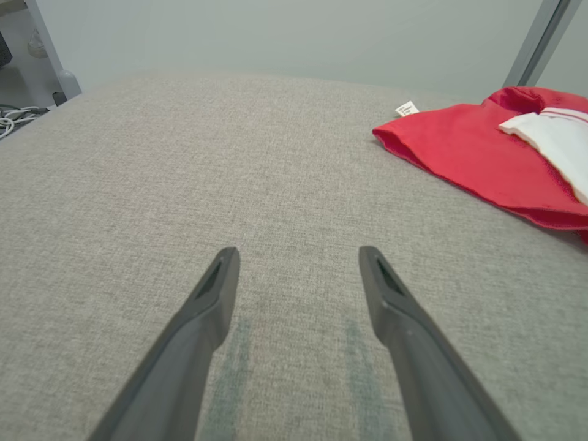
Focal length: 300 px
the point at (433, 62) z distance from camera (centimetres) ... 58.5
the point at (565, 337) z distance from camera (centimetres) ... 12.5
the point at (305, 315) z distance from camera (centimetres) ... 13.4
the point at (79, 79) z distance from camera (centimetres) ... 73.1
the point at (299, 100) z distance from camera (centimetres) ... 30.2
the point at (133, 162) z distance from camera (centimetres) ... 21.4
